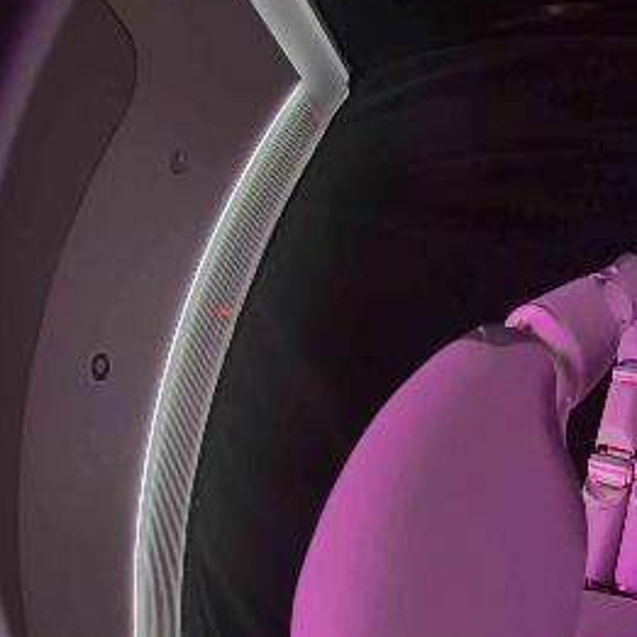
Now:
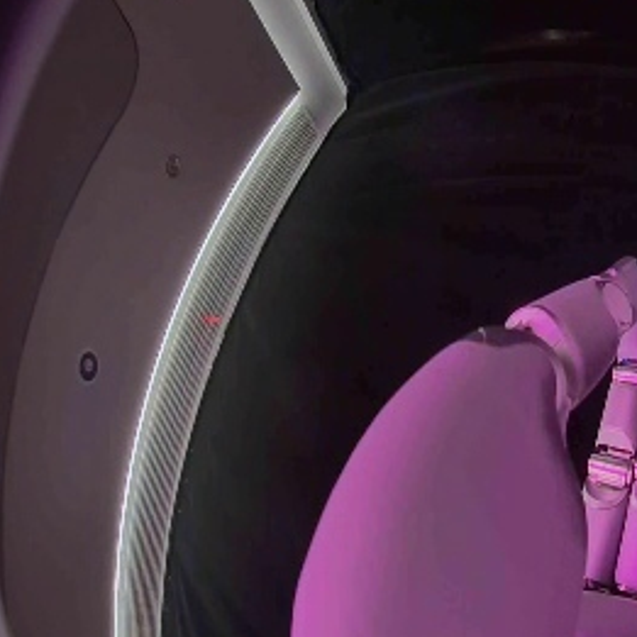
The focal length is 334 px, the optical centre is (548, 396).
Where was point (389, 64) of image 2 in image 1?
[390, 49]
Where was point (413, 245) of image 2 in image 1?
[421, 223]
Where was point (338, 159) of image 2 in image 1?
[342, 146]
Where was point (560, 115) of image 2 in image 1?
[565, 89]
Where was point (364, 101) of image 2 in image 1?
[367, 86]
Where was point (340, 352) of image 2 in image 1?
[351, 334]
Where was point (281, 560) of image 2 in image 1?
[296, 544]
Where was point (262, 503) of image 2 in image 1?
[276, 489]
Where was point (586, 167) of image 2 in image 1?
[594, 137]
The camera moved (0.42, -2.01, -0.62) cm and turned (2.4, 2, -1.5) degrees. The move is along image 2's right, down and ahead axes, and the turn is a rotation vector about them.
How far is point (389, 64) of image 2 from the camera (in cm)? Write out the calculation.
Match in image 1: (390, 49)
Lens distortion: too large to triangulate
Depth by eye ≈ 107.2 cm
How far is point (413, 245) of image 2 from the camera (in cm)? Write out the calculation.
Match in image 1: (421, 223)
Lens distortion: too large to triangulate
Depth by eye ≈ 78.6 cm
